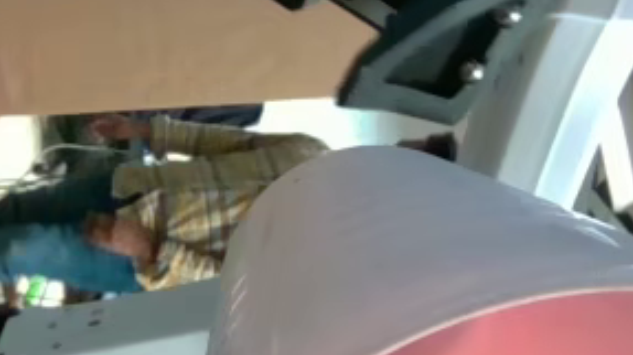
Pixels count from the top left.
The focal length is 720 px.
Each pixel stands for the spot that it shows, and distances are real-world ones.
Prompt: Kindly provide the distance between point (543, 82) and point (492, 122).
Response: 0.031 m.

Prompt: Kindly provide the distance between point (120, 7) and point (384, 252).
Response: 0.879 m.

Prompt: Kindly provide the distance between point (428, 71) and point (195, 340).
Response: 0.250 m.

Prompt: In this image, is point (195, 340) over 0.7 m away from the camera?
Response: Nope.

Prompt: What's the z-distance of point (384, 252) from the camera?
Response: 0.078 m.

